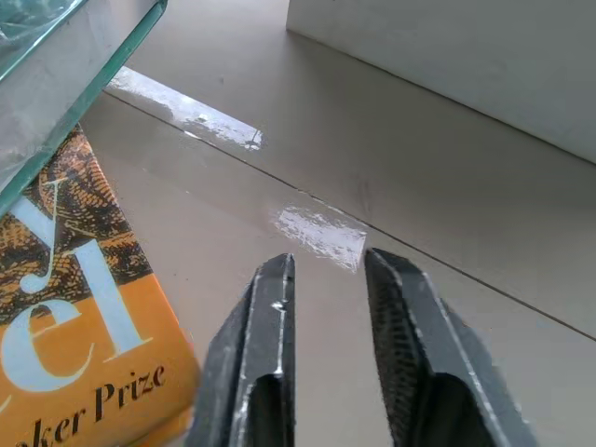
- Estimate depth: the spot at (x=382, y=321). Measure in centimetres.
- 8.2 cm
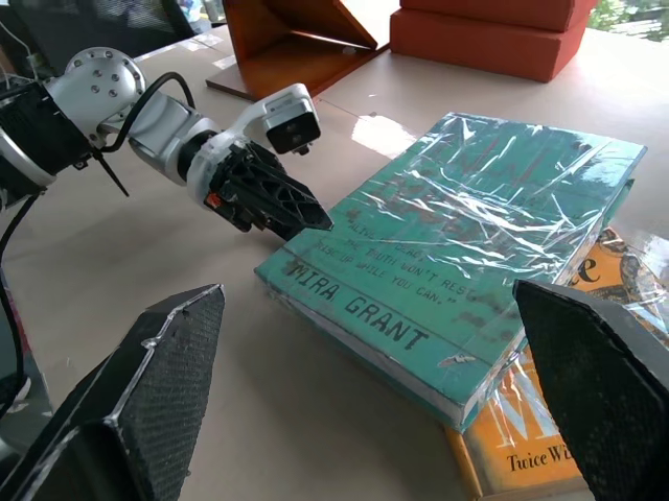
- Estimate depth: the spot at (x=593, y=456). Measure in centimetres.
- 7.1 cm
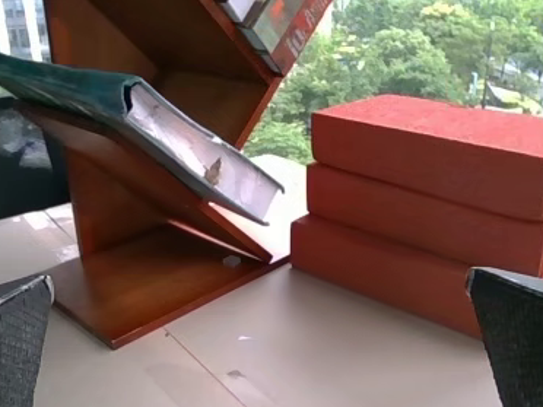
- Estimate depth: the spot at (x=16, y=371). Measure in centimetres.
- 8.1 cm
